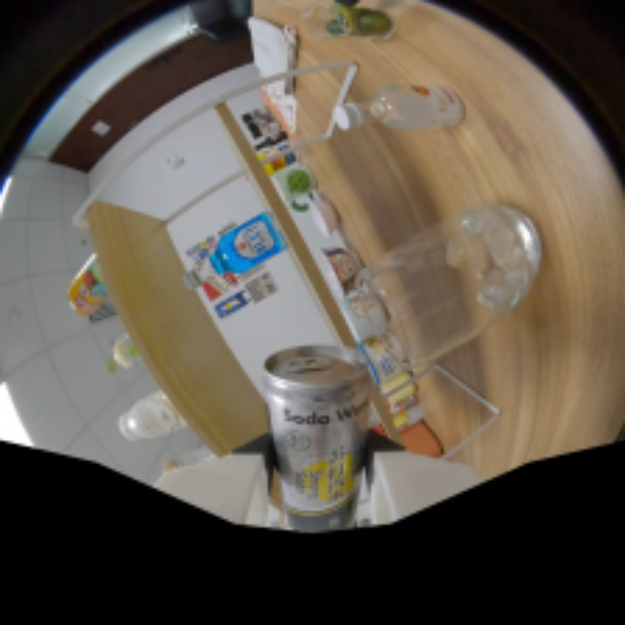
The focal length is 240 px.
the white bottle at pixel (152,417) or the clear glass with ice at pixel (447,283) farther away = the white bottle
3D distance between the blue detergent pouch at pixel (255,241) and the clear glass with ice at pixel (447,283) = 14.7 centimetres
